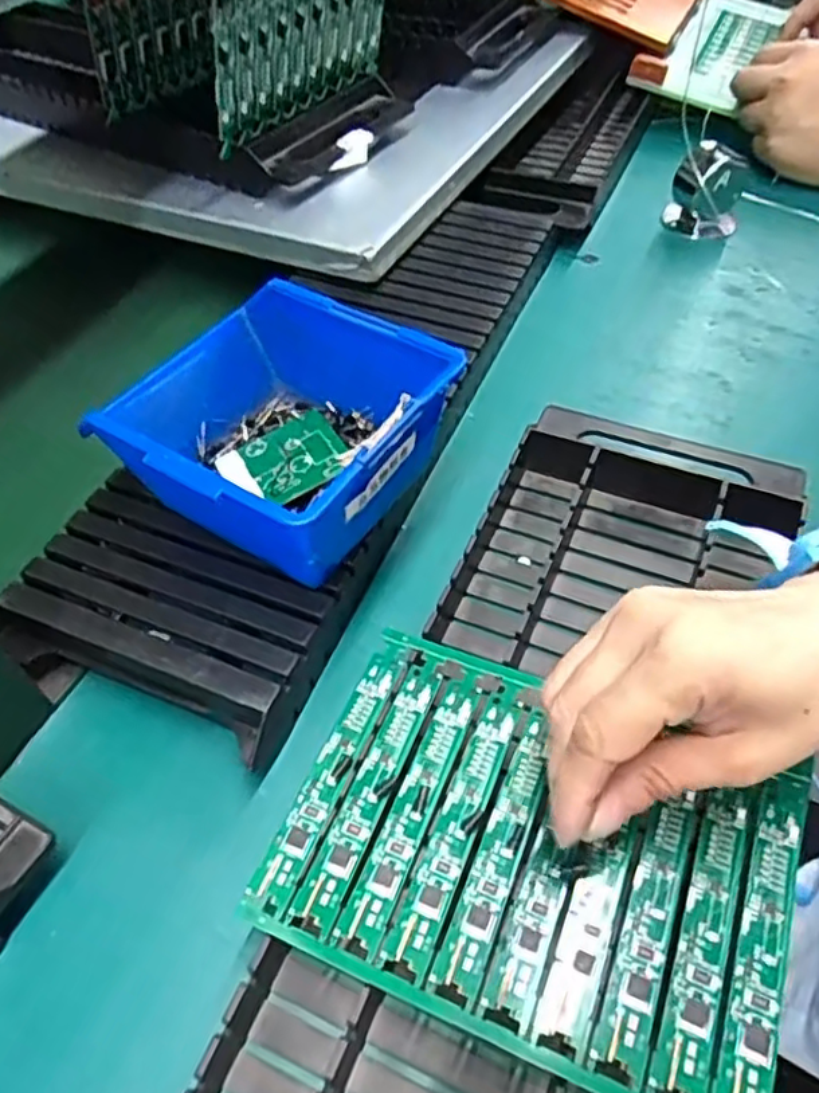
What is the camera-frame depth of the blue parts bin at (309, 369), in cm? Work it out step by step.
Opposite edges: (364, 312), (187, 519)
True size across the view ≈ 12.3 cm
Size in the image = √((364 - 187)² + (519 - 312)²) = 272 px
Focal length ≈ 770 px
Distance = focal length · true size / size in the image = 770 · 12.3 / 272 = 34.8 cm
